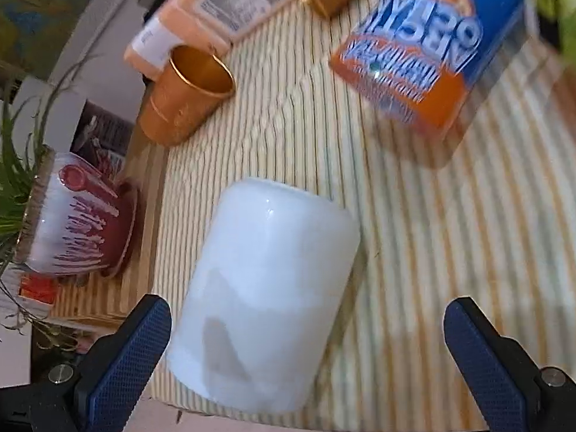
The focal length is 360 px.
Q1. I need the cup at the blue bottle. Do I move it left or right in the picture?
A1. right

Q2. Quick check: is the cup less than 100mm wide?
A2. yes

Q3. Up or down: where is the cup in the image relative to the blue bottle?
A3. down

